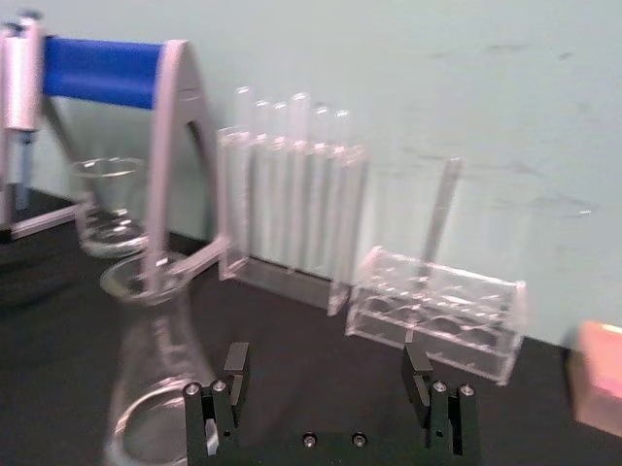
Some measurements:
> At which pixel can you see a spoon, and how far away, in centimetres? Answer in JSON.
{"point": null, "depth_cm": null}
